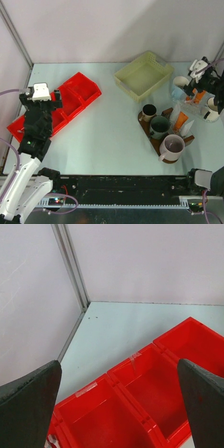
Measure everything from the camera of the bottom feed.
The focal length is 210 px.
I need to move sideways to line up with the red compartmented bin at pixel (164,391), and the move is 0.10 meters to the right.
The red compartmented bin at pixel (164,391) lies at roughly 0.45 meters from the camera.
